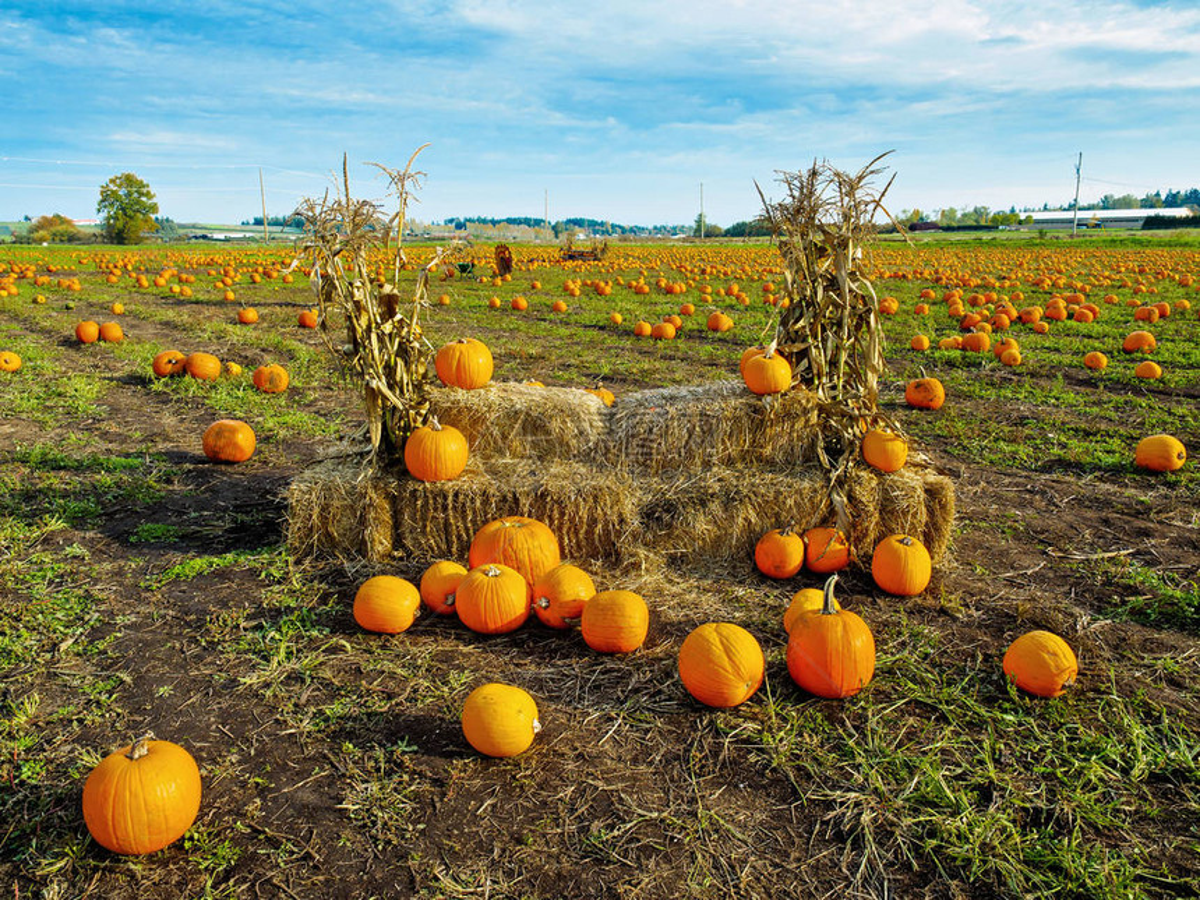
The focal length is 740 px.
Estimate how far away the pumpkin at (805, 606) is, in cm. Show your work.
Endpoints: (782, 621), (825, 591)
Physical size ≈ 29.2 cm
Size in the image = √((825 - 782)² + (621 - 591)²) = 52 px
Depth = focal length × physical size / size in the image = 740 × 29.2 / 52 = 415.5 cm
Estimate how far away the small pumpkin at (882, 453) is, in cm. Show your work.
Endpoints: (862, 450), (908, 450)
Physical size ≈ 31.5 cm
Size in the image = 908 - 862 = 46 px
Depth = focal length × physical size / size in the image = 740 × 31.5 / 46 = 506.7 cm
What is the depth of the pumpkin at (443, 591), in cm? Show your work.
Endpoints: (449, 560), (433, 612)
Physical size ≈ 32.4 cm
Size in the image = √((449 - 433)² + (612 - 560)²) = 54 px
Depth = focal length × physical size / size in the image = 740 × 32.4 / 54 = 444.0 cm
